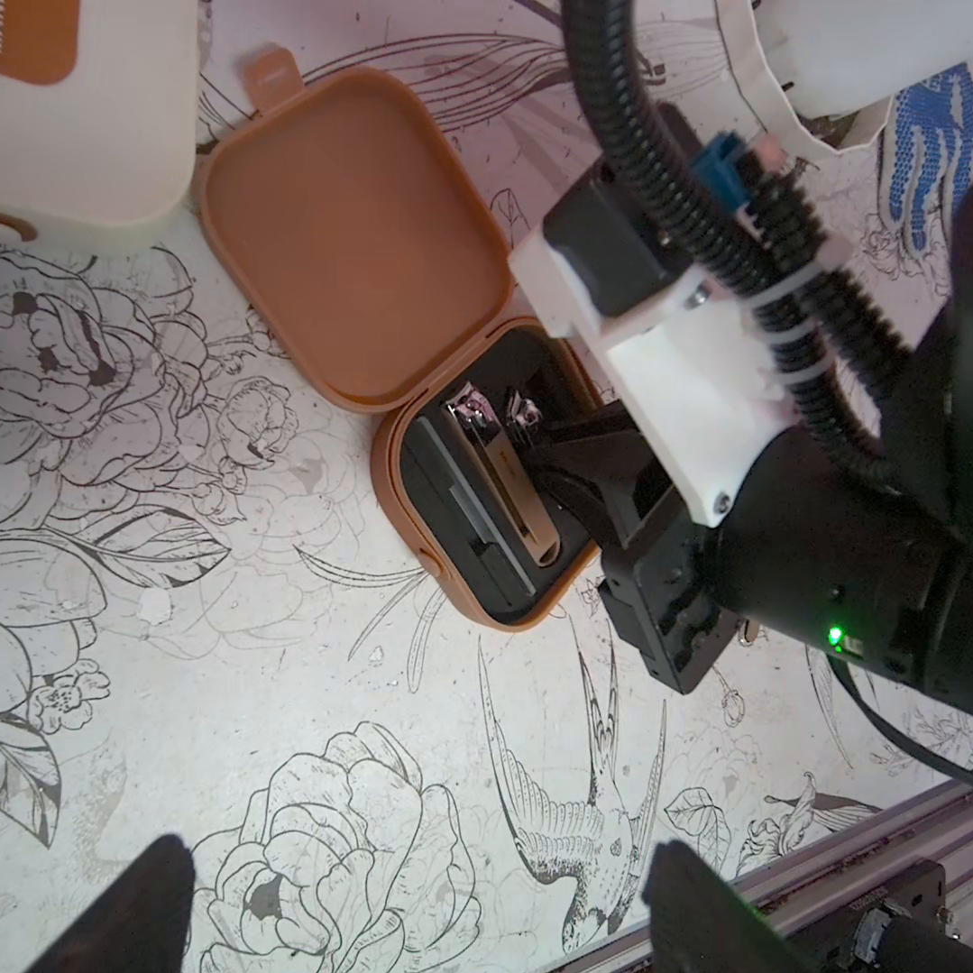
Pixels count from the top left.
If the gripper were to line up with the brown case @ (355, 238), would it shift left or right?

left

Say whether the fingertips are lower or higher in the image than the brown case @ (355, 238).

lower

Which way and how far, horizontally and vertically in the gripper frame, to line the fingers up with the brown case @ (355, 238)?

left 28 millimeters / up 77 millimeters

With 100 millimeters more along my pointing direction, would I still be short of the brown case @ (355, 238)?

yes

